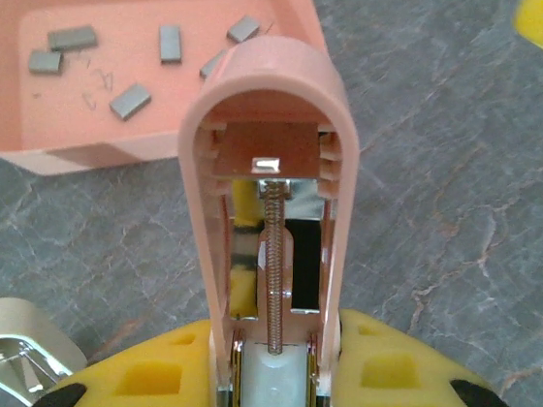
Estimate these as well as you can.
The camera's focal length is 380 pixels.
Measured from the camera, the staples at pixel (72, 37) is 23.3 centimeters away.
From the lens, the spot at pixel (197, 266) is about 20.8 centimeters away.
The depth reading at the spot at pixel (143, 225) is 21.1 centimeters.
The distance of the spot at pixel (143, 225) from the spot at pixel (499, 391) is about 21.6 centimeters.
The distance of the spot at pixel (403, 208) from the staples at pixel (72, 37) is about 23.0 centimeters.
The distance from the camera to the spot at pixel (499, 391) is 20.9 centimeters.
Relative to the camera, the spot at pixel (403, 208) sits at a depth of 23.3 centimeters.
